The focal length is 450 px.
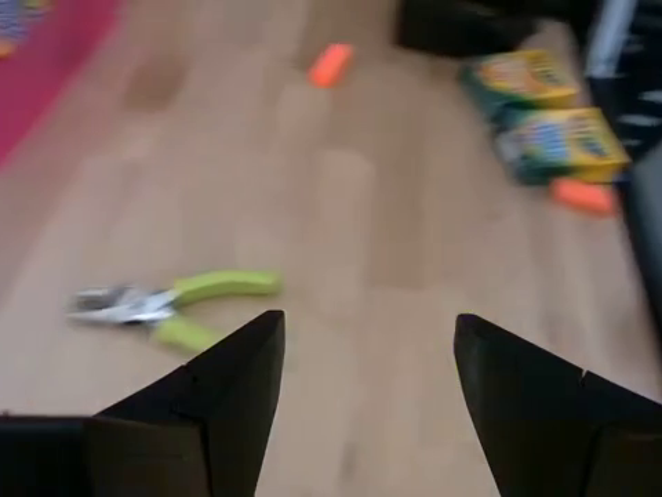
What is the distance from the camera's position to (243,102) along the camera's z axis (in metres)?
0.418

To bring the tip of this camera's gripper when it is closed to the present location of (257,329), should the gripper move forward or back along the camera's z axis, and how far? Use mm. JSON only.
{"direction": "back", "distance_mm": 17}

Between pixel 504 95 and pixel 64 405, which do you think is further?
pixel 504 95

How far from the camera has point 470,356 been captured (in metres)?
0.095

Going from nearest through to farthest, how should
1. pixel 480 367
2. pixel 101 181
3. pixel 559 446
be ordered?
pixel 559 446 → pixel 480 367 → pixel 101 181

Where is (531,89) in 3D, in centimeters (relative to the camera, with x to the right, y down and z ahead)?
(20.1, -16.0, 44.8)

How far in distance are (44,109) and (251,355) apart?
0.402 metres

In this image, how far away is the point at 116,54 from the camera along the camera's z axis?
428mm

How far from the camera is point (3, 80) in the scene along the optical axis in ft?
1.053

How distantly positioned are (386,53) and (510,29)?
0.133 m

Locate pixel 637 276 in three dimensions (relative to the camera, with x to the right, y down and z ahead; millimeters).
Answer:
(262, 24, 379)

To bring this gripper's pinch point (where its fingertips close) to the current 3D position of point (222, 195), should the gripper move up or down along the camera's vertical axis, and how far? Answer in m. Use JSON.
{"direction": "up", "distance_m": 0.063}

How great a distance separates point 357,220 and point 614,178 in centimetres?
26.6

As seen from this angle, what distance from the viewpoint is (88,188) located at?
1.127 ft

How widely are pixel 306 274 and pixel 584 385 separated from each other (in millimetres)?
270

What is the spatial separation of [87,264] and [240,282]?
0.111 meters

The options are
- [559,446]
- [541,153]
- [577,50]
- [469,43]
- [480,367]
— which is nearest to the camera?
[559,446]

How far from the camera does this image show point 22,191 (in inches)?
13.15

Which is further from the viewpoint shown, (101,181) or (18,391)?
(101,181)

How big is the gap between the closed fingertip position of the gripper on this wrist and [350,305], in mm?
215

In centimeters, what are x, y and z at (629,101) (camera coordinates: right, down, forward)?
(43.7, -21.5, 65.3)

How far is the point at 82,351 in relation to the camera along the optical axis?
0.915 ft

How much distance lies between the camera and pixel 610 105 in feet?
1.635

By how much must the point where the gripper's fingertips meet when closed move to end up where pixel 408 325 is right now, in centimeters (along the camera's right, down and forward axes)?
(4.7, 3.5, 21.3)

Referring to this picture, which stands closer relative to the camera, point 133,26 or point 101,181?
point 101,181

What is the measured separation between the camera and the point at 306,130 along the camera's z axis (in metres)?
0.411

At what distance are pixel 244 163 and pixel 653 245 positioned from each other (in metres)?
0.366
